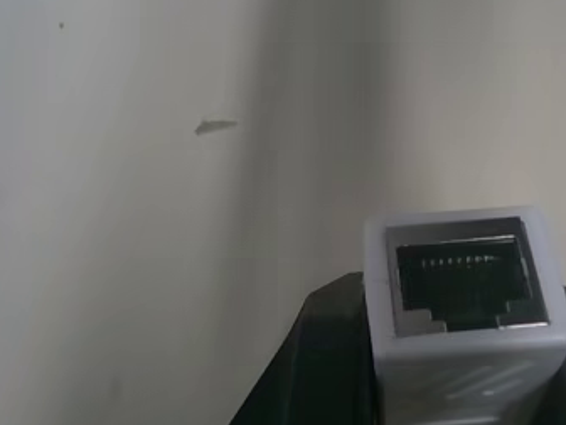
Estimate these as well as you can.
Say which is more distant from the camera: point (202, 54) or point (514, 301). point (202, 54)
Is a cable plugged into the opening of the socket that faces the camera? No, the opening is empty.
What depth does the camera see point (539, 216) at? Measure in cm. Digits only. 7.5
Tell me how far into the scene the white coupler at (465, 316) sits, measured from the camera. Measure in cm. Digits only. 6.8
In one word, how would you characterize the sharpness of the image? Blurry
please estimate depth for point (160, 137)
Measure in cm. Digits only. 13.0
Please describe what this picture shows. A white connector with a metal-lined, Ethernet-style socket is held by a dark gripper in front of a plain, pale surface bearing a few small marks.
